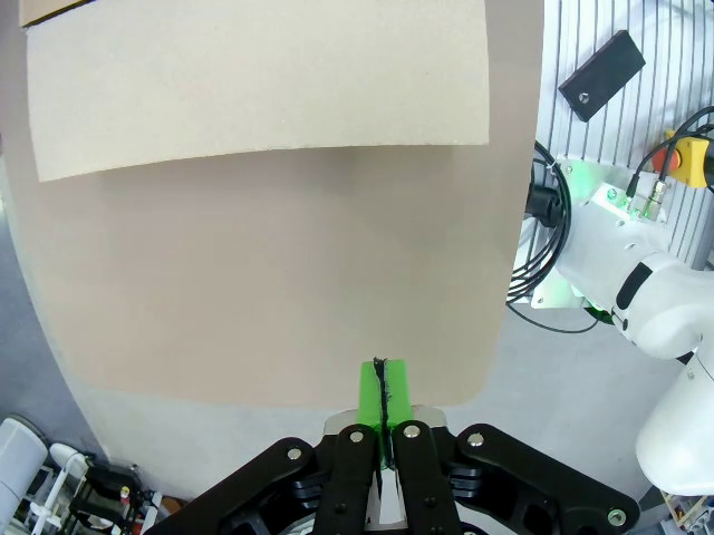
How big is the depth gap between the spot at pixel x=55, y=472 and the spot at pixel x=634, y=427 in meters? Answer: approx. 0.350 metres
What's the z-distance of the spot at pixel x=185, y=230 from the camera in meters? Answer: approx. 0.393 metres
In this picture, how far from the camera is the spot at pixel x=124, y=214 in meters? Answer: approx. 0.383 metres
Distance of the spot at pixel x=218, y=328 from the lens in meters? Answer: approx. 0.450 metres
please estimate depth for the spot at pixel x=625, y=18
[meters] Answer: approx. 0.396 metres
